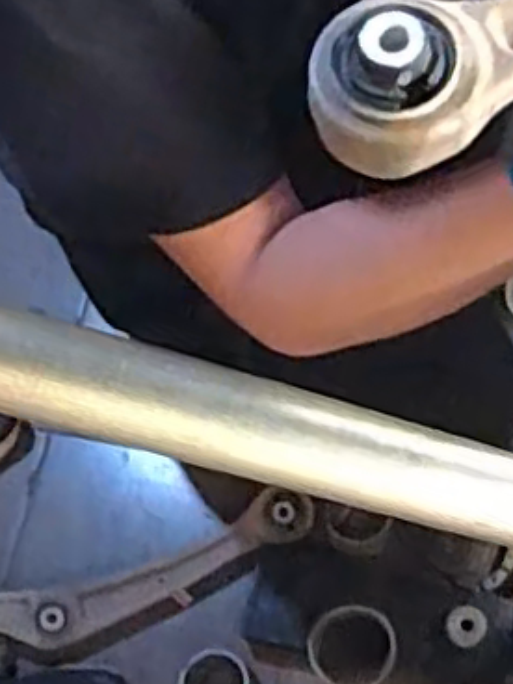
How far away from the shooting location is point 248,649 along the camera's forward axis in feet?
3.407

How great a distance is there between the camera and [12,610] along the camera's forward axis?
1.054 meters

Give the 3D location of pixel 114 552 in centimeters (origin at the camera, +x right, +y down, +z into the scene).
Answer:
(-15.2, 22.5, 110.9)

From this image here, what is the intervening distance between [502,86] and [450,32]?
1.10 inches

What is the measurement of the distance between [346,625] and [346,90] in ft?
2.202

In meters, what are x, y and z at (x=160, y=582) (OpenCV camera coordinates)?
(-0.101, 0.250, 1.072)

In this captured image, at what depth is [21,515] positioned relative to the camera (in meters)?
1.136

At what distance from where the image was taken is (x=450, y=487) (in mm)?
343

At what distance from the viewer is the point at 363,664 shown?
94.4cm

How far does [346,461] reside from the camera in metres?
0.339

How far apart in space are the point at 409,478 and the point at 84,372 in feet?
0.358

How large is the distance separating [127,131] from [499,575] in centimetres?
62.0

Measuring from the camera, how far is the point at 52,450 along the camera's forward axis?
1.184 meters

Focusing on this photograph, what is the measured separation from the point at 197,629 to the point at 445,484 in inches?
29.46

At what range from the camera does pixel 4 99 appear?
2.137ft

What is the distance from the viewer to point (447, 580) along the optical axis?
102.5cm

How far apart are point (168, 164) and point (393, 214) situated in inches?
5.40

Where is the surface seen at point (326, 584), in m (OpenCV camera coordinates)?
(0.070, 0.248, 1.043)
